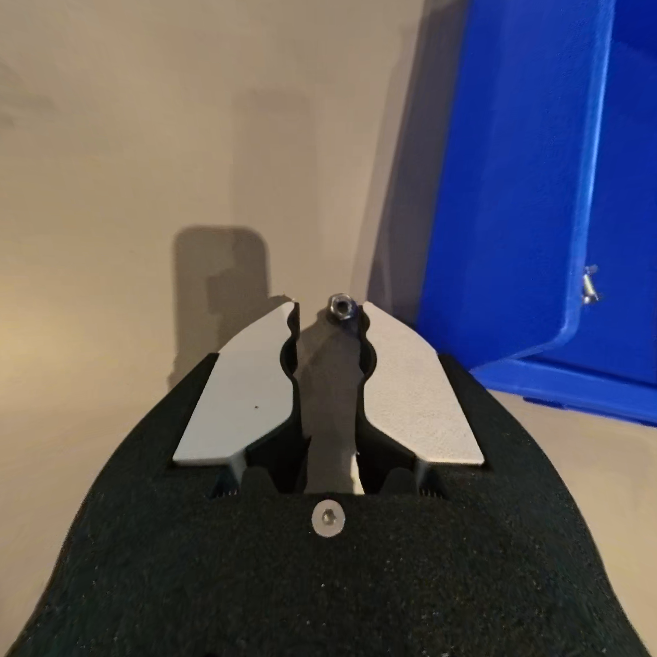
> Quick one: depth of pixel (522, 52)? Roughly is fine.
Roughly 11 centimetres.
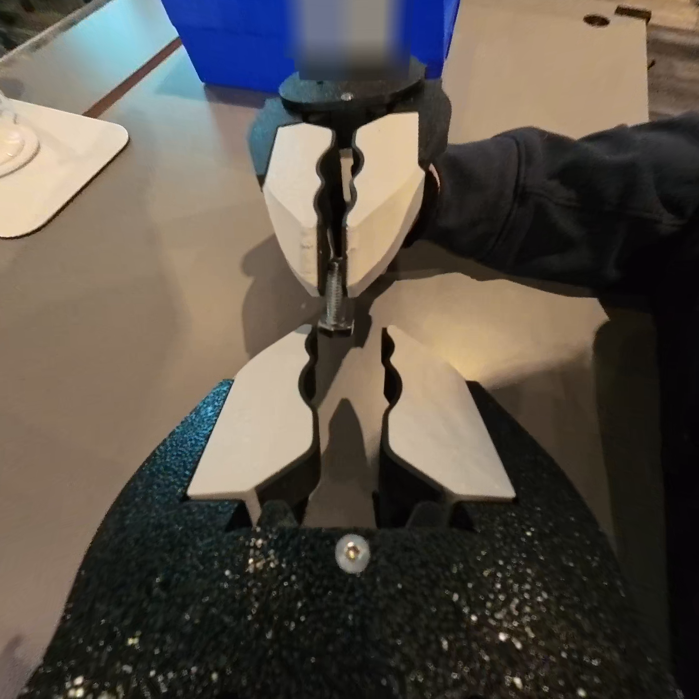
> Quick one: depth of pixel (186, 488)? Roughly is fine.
Roughly 6 centimetres.
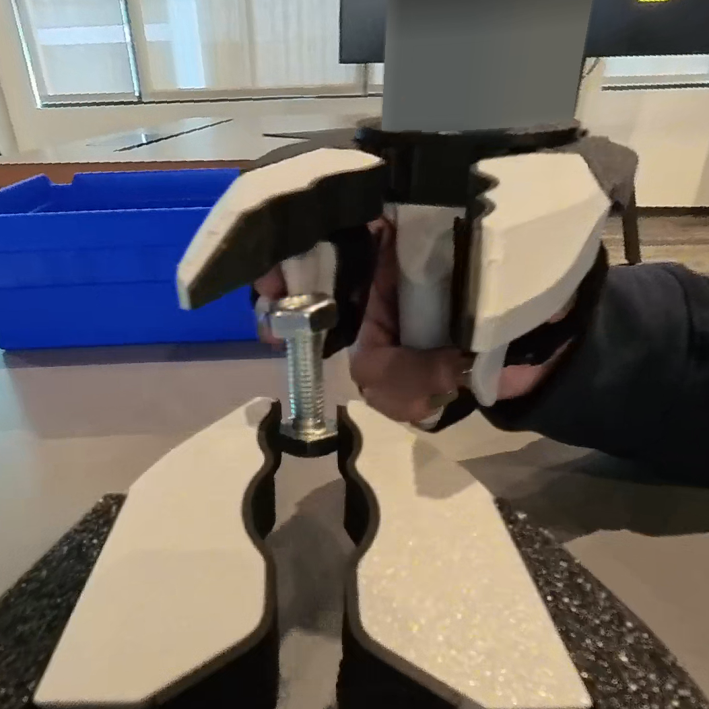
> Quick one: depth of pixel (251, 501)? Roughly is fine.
Roughly 9 centimetres.
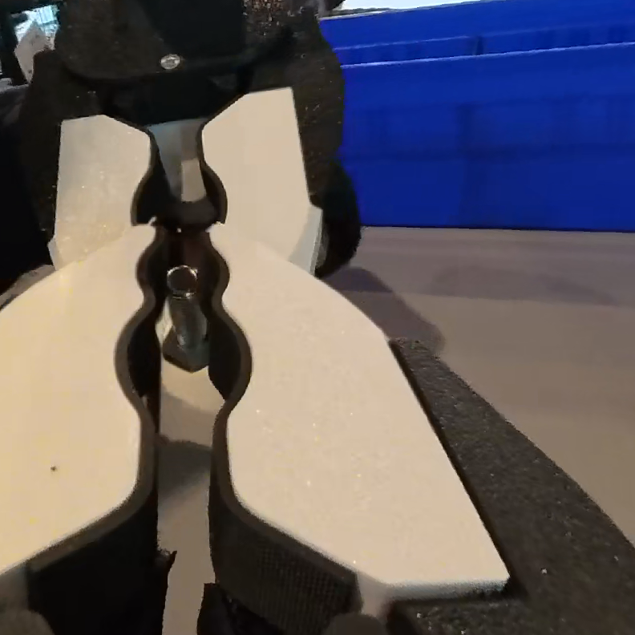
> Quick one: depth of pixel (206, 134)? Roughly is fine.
Roughly 17 centimetres.
